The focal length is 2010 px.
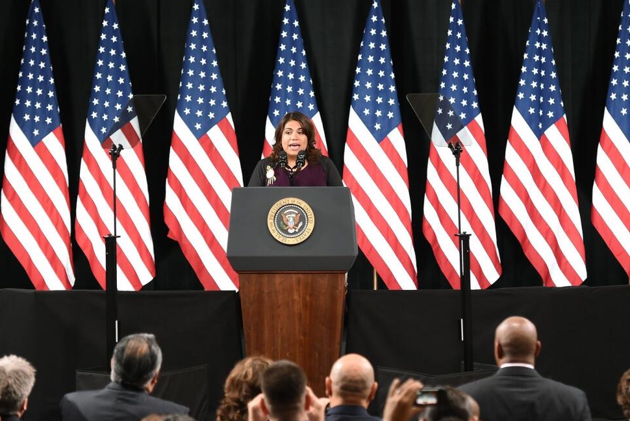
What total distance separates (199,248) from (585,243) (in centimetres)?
359

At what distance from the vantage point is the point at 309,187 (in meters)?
11.0

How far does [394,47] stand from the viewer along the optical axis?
17503mm

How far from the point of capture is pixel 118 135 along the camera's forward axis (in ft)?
44.0

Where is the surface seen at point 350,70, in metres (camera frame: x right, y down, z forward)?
(0.31, -1.22, 17.48)

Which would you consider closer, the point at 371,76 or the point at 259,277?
the point at 259,277

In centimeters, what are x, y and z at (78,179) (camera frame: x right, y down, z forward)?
(-210, -28, 1783)

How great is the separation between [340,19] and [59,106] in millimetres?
2577

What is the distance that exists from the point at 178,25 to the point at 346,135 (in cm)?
179

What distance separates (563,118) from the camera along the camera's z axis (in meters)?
16.1

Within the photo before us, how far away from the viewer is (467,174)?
631 inches

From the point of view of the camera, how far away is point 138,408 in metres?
7.61

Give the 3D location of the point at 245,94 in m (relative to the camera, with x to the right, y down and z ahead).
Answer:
(-0.60, -1.00, 17.39)

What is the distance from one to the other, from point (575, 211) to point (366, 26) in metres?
2.31

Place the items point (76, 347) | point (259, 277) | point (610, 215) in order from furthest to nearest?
point (610, 215)
point (76, 347)
point (259, 277)

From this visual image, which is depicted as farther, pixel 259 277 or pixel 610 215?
pixel 610 215

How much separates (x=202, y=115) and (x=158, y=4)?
1.76m

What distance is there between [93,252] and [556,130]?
12.5ft

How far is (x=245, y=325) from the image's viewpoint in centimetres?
1104

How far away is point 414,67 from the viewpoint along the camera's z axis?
57.0 feet

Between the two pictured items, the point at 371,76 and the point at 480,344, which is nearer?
the point at 480,344

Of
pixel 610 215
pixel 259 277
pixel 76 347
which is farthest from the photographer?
pixel 610 215

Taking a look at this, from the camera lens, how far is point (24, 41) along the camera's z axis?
56.9 feet
